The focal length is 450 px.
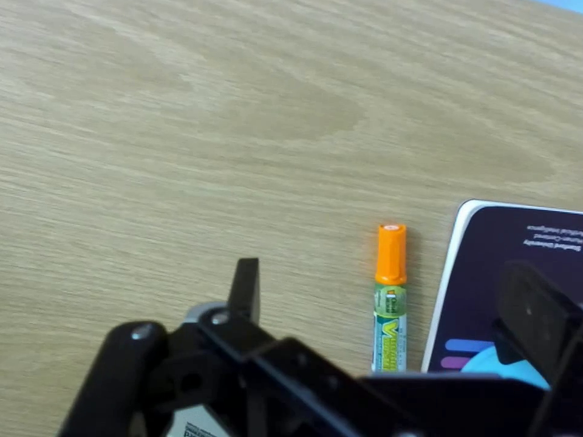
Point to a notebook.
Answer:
(500, 365)

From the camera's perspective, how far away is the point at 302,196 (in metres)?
0.276

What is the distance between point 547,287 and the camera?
0.434 feet

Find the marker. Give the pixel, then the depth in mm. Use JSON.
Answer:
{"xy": [392, 303], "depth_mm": 277}

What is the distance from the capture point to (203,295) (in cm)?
29.3

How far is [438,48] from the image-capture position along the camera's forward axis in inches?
10.08

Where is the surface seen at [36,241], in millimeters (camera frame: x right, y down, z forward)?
(-157, 14, 278)

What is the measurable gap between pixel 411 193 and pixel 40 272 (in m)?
0.239

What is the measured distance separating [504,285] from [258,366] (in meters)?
0.106

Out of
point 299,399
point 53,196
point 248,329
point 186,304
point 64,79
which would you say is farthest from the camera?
point 186,304

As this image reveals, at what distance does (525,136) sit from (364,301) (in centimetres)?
14.5

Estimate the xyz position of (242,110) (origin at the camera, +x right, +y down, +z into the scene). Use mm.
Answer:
(-29, -63, 260)

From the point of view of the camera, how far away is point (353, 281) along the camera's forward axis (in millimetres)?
293

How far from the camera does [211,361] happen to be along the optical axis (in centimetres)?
11.2

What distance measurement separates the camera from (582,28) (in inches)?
10.16

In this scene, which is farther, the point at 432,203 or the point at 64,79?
the point at 432,203

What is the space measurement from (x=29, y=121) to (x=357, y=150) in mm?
188

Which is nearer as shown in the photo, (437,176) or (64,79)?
(64,79)

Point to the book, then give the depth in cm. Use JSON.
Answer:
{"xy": [559, 262], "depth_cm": 28.4}

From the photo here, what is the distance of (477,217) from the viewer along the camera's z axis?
272mm
